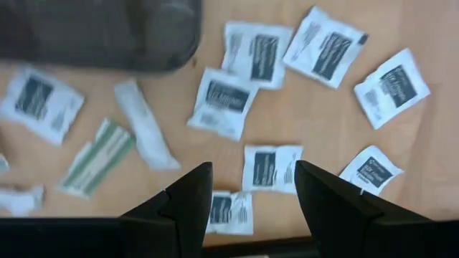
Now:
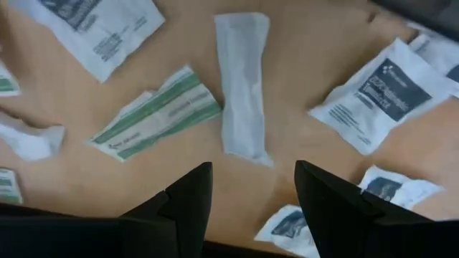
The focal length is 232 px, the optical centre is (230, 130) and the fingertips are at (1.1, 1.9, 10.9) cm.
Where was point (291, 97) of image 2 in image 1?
[173, 118]
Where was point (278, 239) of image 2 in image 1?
[218, 226]
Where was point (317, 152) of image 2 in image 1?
[207, 149]
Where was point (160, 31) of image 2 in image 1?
[85, 104]
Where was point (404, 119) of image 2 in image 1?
[245, 109]
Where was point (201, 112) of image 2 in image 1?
[125, 146]
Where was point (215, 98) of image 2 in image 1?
[129, 133]
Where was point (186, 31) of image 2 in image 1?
[99, 99]
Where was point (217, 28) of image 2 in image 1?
[115, 92]
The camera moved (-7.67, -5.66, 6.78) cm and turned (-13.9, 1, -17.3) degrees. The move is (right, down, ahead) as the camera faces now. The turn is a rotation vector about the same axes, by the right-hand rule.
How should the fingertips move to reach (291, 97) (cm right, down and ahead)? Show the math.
Match in image 1: (173, 118)
Lens distortion: small
Without the rotation = (173, 118) rotated by (13.9, -1, 17.3) degrees = (181, 42)
Shift in x = 181 - 291 = -110 px
Pixels from centre = 181 - 230 = -49 px
Depth = (focal length * move right - pixels from centre * move ahead) / shift = (232 * (-7.67) - (-49) * 6.78) / (-110) = (-1779.44 - (-332.22)) / (-110) = -1447.22 / (-110) = 13.2 cm
Right of the camera = (x - centre x) * depth / focal length = (291 - 230) * 13.2 / 232 = 3.5 cm
Down from the camera = (y - centre y) * depth / focal length = (97 - 130) * 13.2 / 232 = -1.9 cm
Offset = (right, down, depth) - fingertips = (3.5, -1.9, 13.2) - (1.1, 1.9, 10.9) = (2.4, -3.8, 2.3) cm
Between the fingers? no
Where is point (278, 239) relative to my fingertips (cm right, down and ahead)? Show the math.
Match in image 1: (218, 226)
Lens distortion: small
Without the rotation = (218, 226) rotated by (13.9, -1, 17.3) degrees = (197, 158)
Shift in x = 197 - 278 = -81 px
Pixels from centre = 197 - 230 = -33 px
Depth = (focal length * move right - pixels from centre * move ahead) / shift = (232 * (-7.67) - (-33) * 6.78) / (-81) = (-1779.44 - (-223.74)) / (-81) = -1555.7 / (-81) = 19.2 cm
Right of the camera = (x - centre x) * depth / focal length = (278 - 230) * 19.2 / 232 = 4.0 cm
Down from the camera = (y - centre y) * depth / focal length = (239 - 130) * 19.2 / 232 = 9.0 cm
Offset = (right, down, depth) - fingertips = (4.0, 9.0, 19.2) - (1.1, 1.9, 10.9) = (2.9, 7.1, 8.3) cm
Between the fingers? no
